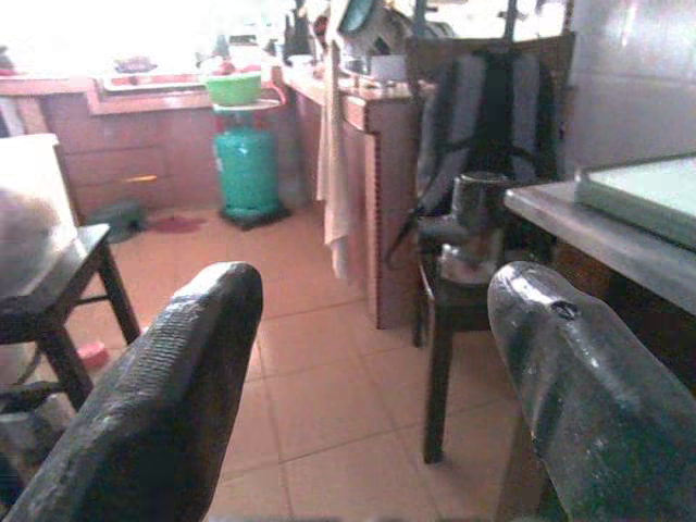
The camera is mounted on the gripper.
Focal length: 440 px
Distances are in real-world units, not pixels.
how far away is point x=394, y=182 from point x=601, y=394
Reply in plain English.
The distance separating point x=601, y=394 and point x=394, y=182 is roughly 112.2 centimetres.
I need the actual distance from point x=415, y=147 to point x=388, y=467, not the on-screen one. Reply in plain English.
From point x=415, y=147 to point x=388, y=467 it is 74.6 centimetres.
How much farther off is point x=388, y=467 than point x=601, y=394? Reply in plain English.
The offset in depth of point x=388, y=467 relative to point x=601, y=394 is 87.6 centimetres.
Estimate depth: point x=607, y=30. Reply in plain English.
The camera is separated from point x=607, y=30 by 98.0 centimetres.
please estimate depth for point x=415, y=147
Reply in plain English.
The depth of point x=415, y=147 is 110.8 centimetres.
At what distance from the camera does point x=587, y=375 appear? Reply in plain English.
Relative to the camera, point x=587, y=375 sits at a depth of 6.5 centimetres.
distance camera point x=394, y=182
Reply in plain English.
In this image, the depth of point x=394, y=182 is roughly 115.8 centimetres.
